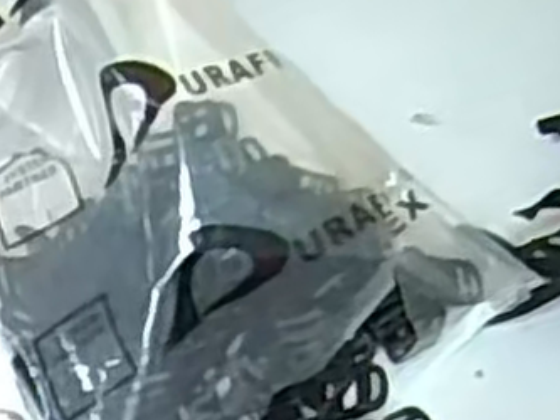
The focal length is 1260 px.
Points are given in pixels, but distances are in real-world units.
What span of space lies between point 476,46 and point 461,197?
128 millimetres

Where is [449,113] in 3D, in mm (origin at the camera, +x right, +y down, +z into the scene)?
(105, -60, 772)

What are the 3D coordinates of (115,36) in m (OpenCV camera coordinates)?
(-0.089, -0.094, 0.679)

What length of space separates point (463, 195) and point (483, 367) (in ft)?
0.419

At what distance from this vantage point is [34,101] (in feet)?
2.098

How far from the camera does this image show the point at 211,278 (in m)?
0.546

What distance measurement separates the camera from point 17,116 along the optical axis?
64.0 cm

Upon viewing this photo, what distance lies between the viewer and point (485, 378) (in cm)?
62.5

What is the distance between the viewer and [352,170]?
688mm

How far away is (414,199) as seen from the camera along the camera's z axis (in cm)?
61.9

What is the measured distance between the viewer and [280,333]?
2.067 ft

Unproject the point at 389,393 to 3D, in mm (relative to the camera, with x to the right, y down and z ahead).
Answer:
(54, 90, 619)

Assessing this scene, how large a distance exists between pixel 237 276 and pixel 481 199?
21.9cm

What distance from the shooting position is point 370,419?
2.015ft

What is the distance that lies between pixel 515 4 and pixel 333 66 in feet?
0.423

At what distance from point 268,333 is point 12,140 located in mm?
163

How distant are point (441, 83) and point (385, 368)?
23.2 centimetres

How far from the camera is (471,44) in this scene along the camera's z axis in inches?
31.57
